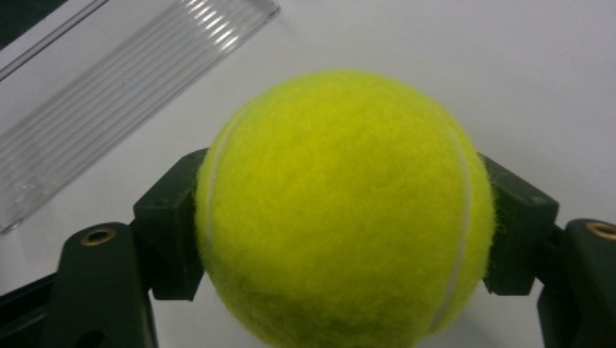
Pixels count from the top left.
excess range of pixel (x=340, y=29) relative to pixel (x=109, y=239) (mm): 142
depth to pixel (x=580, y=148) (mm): 142
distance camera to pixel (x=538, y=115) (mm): 154
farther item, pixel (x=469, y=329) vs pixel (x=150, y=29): pixel (x=150, y=29)
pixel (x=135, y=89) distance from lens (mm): 237
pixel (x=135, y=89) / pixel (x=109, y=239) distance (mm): 203
